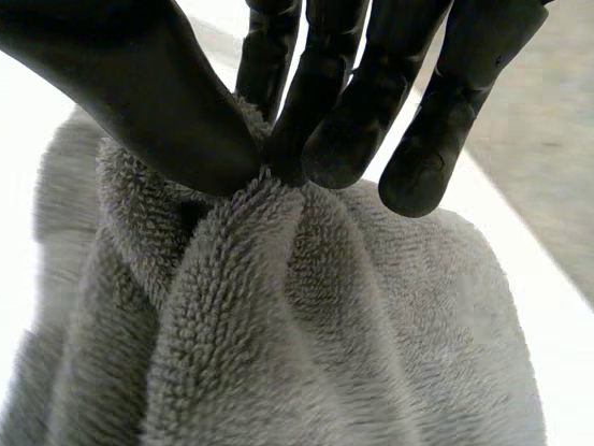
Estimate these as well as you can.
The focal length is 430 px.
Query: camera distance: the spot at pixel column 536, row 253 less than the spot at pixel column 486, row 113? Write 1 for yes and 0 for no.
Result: 1
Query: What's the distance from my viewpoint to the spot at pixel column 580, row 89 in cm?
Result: Roughly 61.2 cm from the viewpoint.
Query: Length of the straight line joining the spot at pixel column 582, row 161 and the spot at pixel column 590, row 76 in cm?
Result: Estimated: 12.2 cm.
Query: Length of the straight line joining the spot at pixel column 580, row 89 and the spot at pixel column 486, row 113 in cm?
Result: It comes to 13.9 cm.
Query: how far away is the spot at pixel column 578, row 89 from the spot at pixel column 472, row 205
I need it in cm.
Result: I get 24.4 cm.
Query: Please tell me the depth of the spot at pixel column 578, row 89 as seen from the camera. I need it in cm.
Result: Around 61.4 cm.
